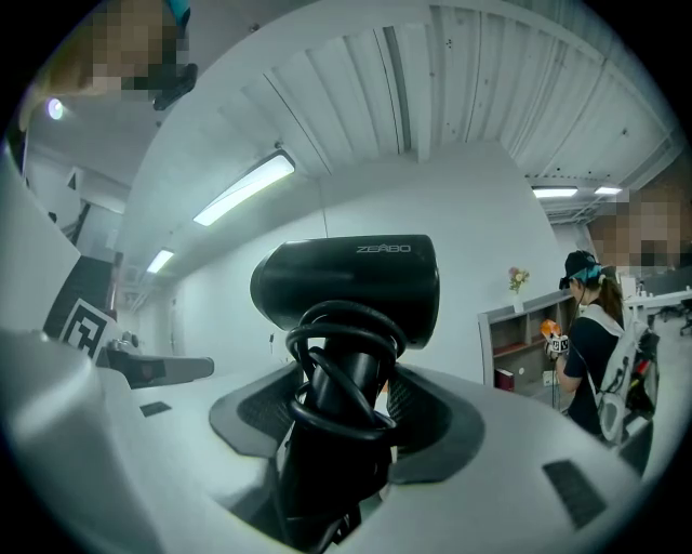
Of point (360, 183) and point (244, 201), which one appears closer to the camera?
point (360, 183)

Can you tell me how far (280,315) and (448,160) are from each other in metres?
1.744

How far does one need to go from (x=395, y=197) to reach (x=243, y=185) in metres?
1.196

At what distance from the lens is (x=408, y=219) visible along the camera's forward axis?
45.93 inches

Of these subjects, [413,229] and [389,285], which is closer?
[389,285]

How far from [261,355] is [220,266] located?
133.5 cm

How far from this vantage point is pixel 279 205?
5.403 ft

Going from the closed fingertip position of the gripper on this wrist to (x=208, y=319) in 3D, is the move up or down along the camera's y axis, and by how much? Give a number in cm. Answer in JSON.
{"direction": "down", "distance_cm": 51.1}

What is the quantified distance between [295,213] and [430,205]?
1.242 m

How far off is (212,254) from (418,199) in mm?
2696

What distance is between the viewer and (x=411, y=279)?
3.41 inches

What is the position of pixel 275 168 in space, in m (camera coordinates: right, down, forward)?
(-0.500, -0.767, 0.954)

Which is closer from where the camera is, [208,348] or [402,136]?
[402,136]

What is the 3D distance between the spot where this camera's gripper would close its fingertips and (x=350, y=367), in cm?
2.9

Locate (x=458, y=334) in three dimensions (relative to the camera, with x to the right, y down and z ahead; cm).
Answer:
(74.0, 37.2, 93.0)

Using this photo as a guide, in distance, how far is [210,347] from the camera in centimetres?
173.4

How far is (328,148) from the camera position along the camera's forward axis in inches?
47.57

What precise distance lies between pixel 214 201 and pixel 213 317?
1501 millimetres

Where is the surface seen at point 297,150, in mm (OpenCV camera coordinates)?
(-424, -1100, 1164)

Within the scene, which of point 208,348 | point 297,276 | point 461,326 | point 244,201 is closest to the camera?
point 297,276

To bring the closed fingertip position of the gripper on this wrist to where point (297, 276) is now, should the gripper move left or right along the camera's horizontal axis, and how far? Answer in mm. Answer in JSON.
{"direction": "left", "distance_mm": 24}

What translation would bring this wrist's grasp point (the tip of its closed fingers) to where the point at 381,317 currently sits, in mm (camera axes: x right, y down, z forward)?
(25, -32, -22)

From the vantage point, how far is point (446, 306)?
3.242ft

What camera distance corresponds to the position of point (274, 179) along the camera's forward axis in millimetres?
1044

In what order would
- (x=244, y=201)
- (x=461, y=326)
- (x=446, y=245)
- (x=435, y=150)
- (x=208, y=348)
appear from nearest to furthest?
(x=461, y=326) → (x=446, y=245) → (x=435, y=150) → (x=244, y=201) → (x=208, y=348)

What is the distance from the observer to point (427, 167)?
1174mm

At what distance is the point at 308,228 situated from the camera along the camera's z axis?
4.762 feet
